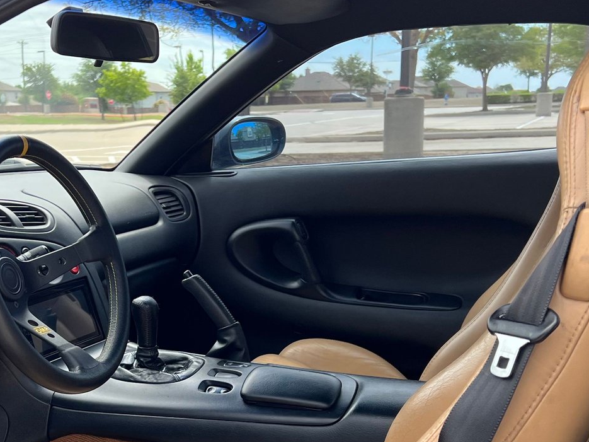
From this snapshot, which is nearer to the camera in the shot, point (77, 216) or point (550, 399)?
point (550, 399)

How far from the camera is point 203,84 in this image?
3024 mm

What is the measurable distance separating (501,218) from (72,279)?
4.57 ft

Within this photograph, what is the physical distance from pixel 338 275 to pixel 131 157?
839mm

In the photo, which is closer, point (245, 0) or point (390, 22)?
point (245, 0)

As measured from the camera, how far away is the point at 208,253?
3292mm

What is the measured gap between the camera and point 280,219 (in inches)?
126

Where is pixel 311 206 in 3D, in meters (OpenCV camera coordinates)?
(0.05, -0.05, 3.18)

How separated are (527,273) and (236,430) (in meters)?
0.90

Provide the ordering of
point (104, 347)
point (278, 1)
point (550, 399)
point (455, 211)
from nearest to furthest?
point (550, 399)
point (104, 347)
point (278, 1)
point (455, 211)

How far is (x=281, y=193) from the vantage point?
10.5ft

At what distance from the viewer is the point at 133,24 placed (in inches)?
86.6

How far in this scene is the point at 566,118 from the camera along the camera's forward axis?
1078mm

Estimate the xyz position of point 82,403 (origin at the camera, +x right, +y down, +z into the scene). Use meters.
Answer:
(-0.51, 0.44, 2.15)

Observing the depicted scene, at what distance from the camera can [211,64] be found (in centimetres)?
297

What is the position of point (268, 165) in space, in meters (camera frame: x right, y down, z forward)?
(-0.09, -0.19, 3.26)

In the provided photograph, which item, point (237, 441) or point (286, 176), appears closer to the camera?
point (237, 441)

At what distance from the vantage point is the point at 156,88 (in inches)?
120

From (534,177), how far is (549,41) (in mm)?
505

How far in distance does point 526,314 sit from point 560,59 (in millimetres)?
1717

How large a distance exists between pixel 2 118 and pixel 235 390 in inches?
37.5

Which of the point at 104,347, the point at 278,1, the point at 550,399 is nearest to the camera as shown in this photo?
the point at 550,399

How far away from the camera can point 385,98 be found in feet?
9.69
